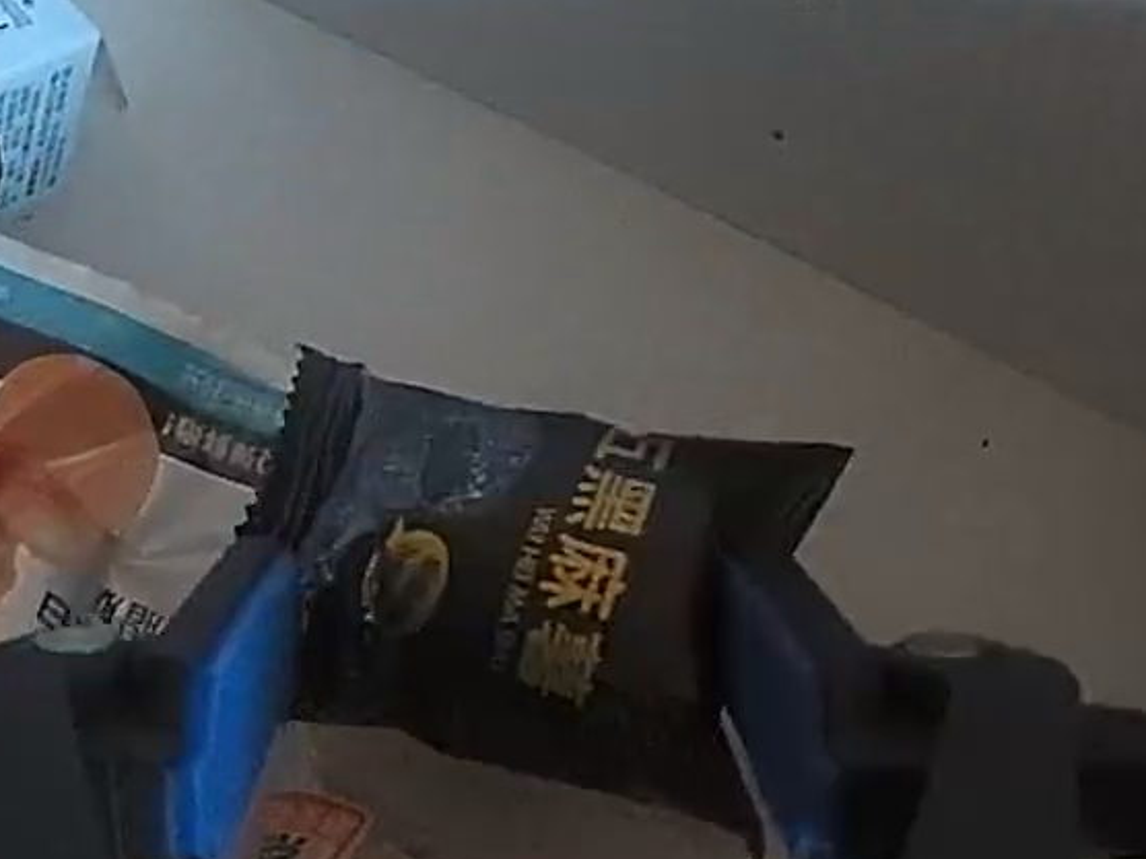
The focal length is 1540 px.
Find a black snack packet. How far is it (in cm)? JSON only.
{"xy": [508, 573], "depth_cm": 14.5}
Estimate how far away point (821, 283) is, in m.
0.237
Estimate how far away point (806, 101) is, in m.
0.211
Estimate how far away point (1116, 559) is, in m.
0.211
